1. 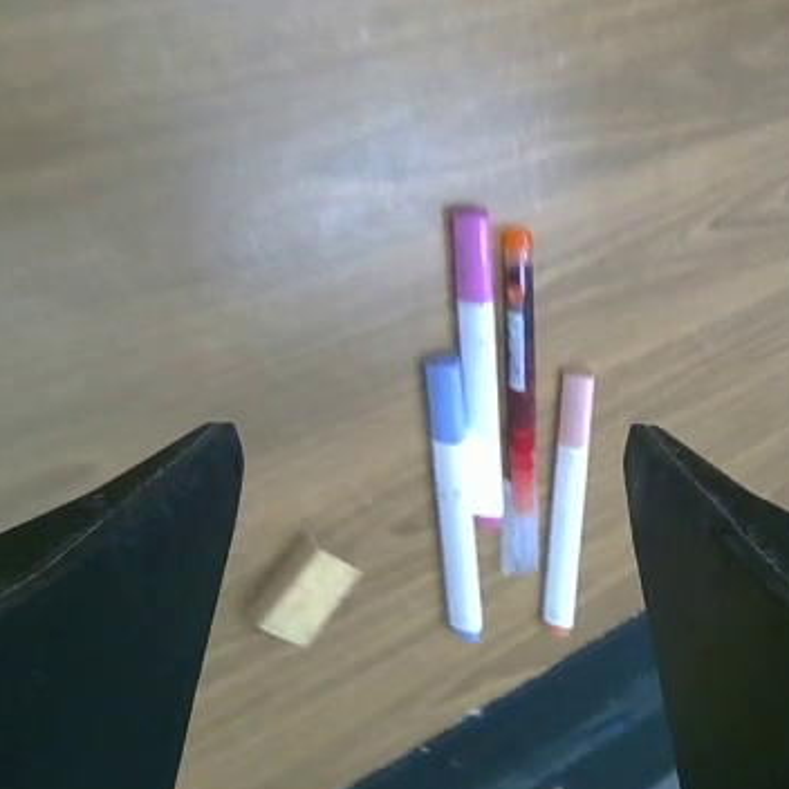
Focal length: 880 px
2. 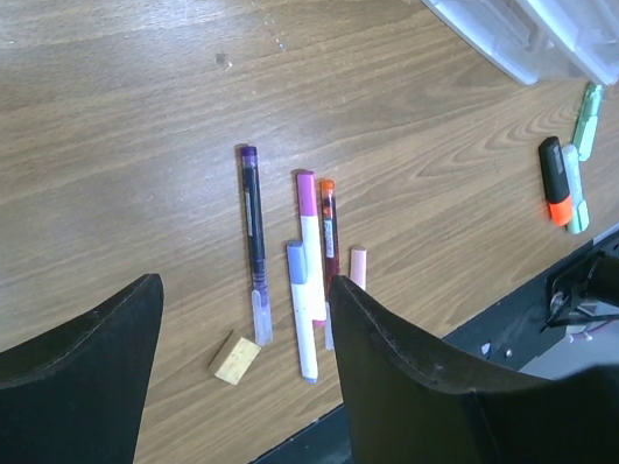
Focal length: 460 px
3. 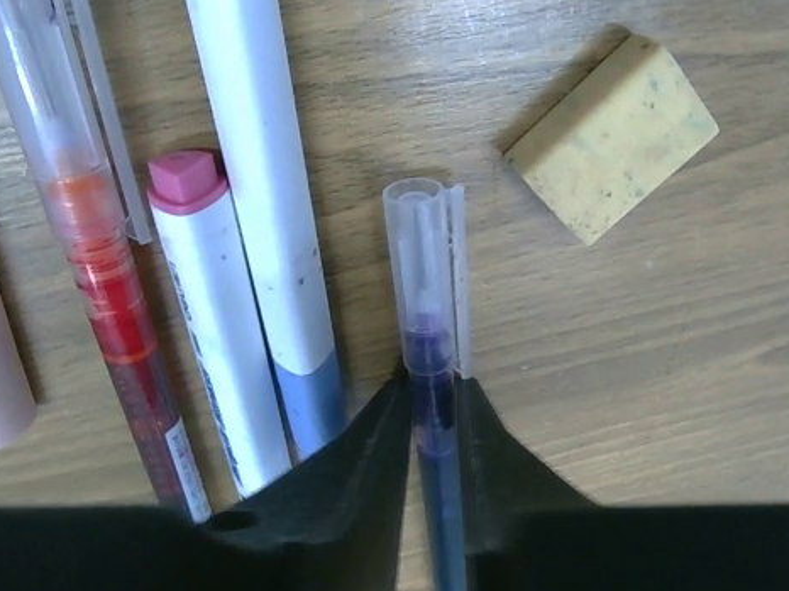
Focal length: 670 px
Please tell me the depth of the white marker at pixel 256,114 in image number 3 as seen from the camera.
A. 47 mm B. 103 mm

B. 103 mm

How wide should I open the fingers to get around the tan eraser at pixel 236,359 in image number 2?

25 mm

